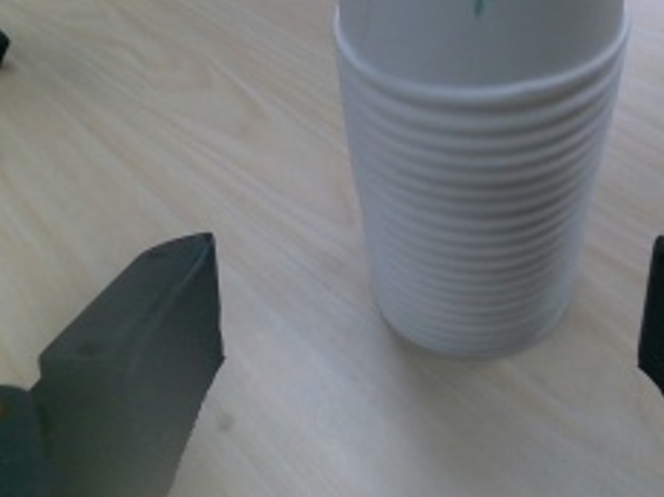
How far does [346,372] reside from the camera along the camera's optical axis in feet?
0.699

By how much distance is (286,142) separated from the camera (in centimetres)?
29.9

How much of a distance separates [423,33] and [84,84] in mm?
287

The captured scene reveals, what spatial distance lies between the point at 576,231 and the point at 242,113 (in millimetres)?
193

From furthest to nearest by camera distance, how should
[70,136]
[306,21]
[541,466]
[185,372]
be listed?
[306,21] → [70,136] → [541,466] → [185,372]

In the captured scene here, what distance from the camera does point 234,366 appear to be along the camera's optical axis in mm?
221

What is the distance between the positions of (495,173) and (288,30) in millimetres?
257

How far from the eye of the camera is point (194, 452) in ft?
0.665

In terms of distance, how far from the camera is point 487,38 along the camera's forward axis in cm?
12.9

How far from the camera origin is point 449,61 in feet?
0.432

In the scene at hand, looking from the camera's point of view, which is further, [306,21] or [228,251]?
[306,21]

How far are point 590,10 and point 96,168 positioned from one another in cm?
24.8

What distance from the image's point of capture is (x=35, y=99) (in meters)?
0.362

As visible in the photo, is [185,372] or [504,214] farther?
[504,214]

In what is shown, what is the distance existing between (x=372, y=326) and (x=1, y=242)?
174mm

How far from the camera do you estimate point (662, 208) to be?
23.9 cm

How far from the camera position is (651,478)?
17.4 cm

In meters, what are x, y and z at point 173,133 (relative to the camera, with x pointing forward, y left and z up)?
(0.320, 0.079, 0.058)

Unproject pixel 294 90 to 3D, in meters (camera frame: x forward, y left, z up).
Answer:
(0.328, 0.019, 0.083)

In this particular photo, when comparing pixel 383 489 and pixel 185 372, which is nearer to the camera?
pixel 185 372

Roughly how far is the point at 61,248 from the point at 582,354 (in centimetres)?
21.5

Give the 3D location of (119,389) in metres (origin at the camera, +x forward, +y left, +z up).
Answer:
(0.068, 0.022, -0.015)

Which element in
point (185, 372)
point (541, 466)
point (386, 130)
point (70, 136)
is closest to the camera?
point (185, 372)
